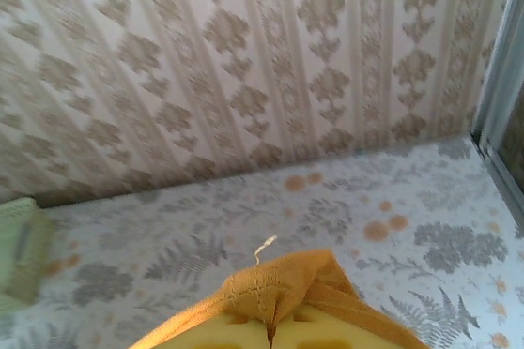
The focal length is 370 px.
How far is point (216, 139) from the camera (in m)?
0.71
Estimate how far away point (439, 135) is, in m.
0.72
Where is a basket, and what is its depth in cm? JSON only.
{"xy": [6, 237], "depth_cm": 77.7}
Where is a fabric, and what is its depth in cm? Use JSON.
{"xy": [127, 73], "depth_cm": 59.0}
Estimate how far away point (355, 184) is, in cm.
67.9
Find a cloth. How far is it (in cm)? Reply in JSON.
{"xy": [265, 292], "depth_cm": 8.3}
